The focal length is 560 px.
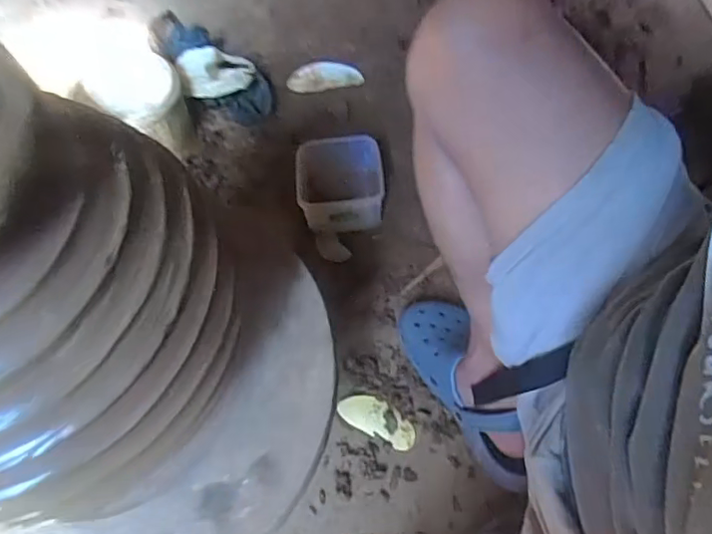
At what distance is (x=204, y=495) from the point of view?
18.77 inches

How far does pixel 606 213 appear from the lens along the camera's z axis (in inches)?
17.79

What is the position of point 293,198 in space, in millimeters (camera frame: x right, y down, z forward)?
(-101, -111, 916)

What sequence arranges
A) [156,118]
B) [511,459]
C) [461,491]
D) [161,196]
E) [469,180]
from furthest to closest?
[156,118] > [461,491] > [511,459] > [469,180] > [161,196]

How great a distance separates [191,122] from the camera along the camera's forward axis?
1005 millimetres

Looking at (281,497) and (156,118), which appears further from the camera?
(156,118)

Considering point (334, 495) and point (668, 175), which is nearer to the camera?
point (668, 175)

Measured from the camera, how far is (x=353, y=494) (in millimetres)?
725

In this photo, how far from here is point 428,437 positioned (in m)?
0.753

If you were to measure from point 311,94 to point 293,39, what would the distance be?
4.98 inches

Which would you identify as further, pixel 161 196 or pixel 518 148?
pixel 518 148

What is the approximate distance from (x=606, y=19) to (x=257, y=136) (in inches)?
24.27

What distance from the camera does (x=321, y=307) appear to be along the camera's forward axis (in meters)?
0.560

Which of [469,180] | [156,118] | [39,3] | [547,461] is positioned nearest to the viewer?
[547,461]

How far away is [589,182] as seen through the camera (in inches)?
17.50

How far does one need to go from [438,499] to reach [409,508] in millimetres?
39

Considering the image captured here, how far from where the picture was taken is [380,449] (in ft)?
2.465

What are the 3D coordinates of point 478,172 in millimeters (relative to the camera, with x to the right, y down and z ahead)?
(103, -80, 475)

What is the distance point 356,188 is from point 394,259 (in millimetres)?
136

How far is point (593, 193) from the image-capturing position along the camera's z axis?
1.467 ft

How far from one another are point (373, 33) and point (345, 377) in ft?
2.229

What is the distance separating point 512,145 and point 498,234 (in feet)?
0.262

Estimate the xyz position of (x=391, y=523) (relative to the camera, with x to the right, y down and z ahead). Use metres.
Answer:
(0.044, 0.323, 0.708)
